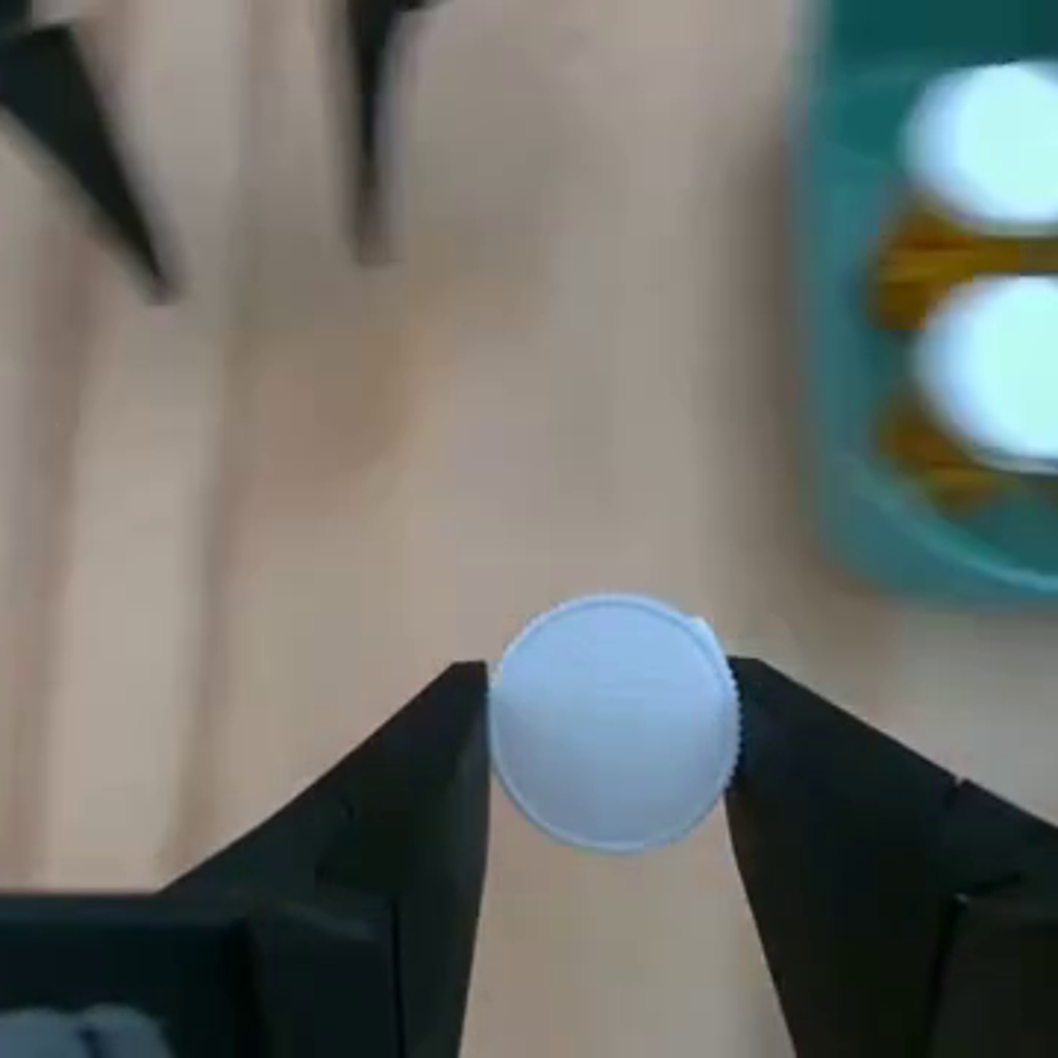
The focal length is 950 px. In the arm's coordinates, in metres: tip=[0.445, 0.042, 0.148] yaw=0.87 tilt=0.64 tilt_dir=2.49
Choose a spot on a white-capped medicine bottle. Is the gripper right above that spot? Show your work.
White-capped medicine bottle: at (612, 721)
Spot straight below the gripper: (599, 694)
Error right in the picture ≈ 0.001 m
Error up in the picture ≈ -0.004 m
Picture right, in the arm's axes = (cos(yaw), sin(yaw)) = (cos(0.87), sin(0.87)) = (0.645, 0.764)
Picture up, in the arm's axes = (-sin(yaw), cos(yaw)) = (-0.764, 0.645)
Move = error right × picture right + error up × picture up = 0.001 × (0.645, 0.764) + (-0.004) × (-0.764, 0.645) = (0.004, -0.002) m
Target = tip + move = (0.445, 0.042) + (0.004, -0.002) = (0.449, 0.040) m
Distance to move = √(0.004² + (-0.002)²) = 0.004 m
Lined up (within 0.02 m)? 0.004 < 0.02, so yes
